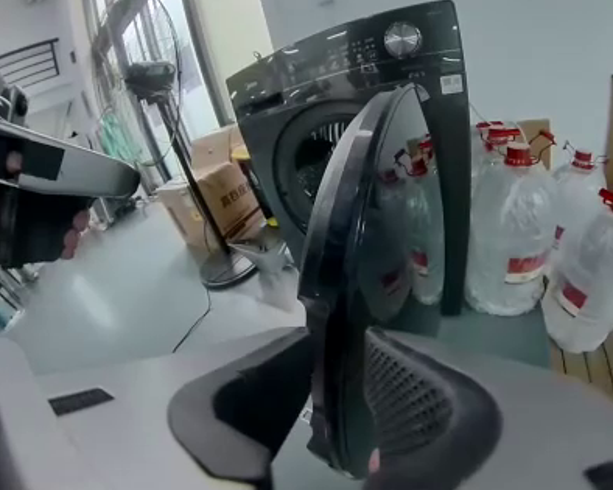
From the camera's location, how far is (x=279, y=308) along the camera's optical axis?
1103mm

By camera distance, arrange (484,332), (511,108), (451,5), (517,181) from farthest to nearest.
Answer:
(511,108) > (484,332) > (517,181) > (451,5)

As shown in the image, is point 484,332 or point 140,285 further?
point 140,285

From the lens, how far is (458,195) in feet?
1.506

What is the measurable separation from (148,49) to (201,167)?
1.967 meters

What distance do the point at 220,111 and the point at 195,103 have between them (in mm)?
411

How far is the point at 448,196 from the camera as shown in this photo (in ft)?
1.546

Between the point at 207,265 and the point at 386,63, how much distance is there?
147.0 centimetres

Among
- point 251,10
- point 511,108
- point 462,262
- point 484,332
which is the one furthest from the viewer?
point 251,10

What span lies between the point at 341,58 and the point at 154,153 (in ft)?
11.540

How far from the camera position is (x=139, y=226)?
9.185ft

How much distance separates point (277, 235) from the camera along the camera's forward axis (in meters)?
1.607

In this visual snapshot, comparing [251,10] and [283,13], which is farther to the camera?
[251,10]

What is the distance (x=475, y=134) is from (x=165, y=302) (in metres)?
1.852

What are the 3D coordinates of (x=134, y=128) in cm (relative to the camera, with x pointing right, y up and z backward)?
(-259.1, 160.2, -284.8)

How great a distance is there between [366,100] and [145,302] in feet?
5.736

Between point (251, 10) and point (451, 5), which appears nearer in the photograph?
point (451, 5)

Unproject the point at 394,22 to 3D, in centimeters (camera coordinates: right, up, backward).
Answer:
(15.5, 41.0, -30.0)

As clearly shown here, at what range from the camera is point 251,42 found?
4.779 feet

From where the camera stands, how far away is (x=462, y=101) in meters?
0.336

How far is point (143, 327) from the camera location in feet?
4.198

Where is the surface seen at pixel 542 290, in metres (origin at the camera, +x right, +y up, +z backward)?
(0.785, -0.188, -0.576)

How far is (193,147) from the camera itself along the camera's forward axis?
176.4 centimetres
